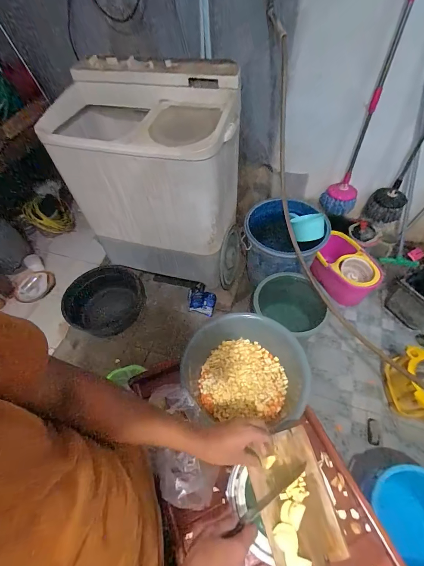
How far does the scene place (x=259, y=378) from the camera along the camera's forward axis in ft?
2.42

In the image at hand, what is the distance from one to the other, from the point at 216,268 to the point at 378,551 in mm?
1201

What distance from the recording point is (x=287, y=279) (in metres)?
1.37

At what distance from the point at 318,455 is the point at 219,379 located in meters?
0.30

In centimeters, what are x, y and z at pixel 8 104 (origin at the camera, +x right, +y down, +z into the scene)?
(-85.0, -74.7, 116.5)

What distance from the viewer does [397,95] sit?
1313 millimetres

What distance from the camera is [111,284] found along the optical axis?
64.78 inches

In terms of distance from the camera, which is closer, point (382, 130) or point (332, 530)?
point (332, 530)

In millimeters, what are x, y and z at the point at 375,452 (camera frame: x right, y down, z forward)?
(684, 706, 1163)

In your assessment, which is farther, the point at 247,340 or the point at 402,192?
the point at 402,192

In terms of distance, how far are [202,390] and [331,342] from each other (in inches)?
37.86

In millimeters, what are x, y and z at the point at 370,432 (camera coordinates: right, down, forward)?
(689, 650, 1212)

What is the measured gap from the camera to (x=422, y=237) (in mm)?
1668

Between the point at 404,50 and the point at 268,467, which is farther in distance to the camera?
the point at 404,50

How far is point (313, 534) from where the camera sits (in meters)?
0.45

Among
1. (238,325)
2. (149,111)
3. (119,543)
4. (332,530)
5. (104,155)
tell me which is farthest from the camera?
(149,111)

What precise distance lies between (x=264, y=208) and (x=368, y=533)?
131.7cm

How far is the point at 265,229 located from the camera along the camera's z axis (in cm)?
155.7

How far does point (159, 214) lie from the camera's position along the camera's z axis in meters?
1.25

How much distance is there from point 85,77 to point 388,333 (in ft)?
5.99

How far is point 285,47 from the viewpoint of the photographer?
1.24m

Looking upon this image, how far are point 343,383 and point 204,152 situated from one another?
47.65 inches

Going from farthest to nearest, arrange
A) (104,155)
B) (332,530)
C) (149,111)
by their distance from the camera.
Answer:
(149,111), (104,155), (332,530)
